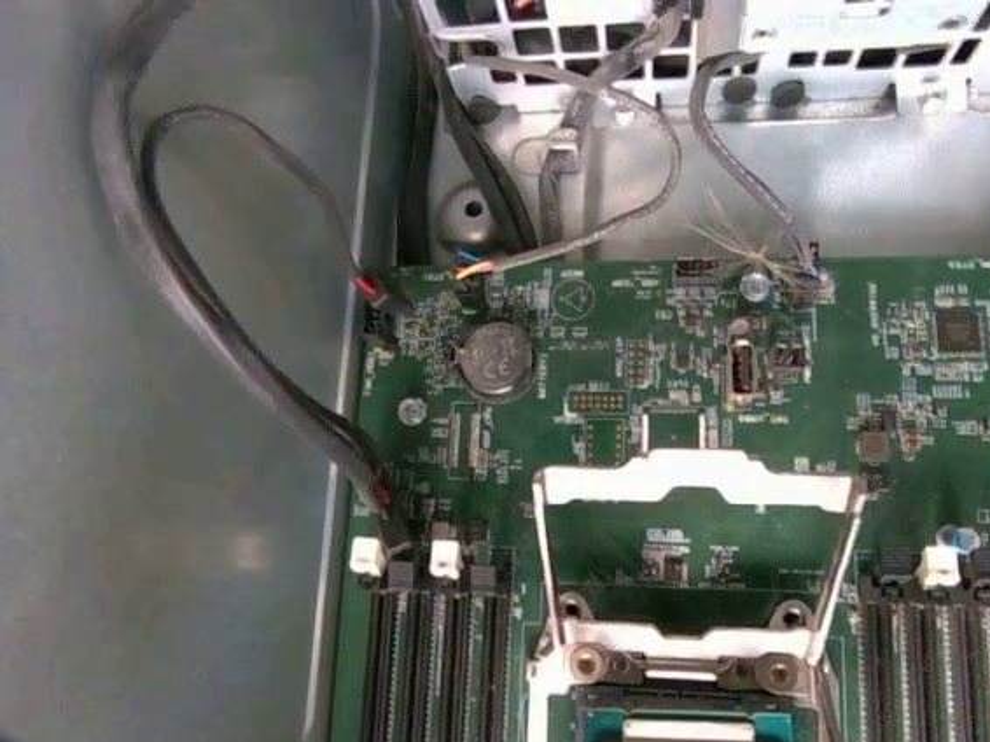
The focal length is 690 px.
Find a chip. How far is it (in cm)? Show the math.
Pixel: (957, 324)
Edge pixels: (957, 308), (960, 353)
Size in pixels = sqrt((960 - 957)^2 + (353 - 308)^2) = 45 px
Real size ≈ 1.2 cm
Depth = focal length * real size / size in pixels = 690 * 1.2 / 45 = 18.4 cm
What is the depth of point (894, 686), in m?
0.165
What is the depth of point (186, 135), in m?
0.126
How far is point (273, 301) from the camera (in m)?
0.159
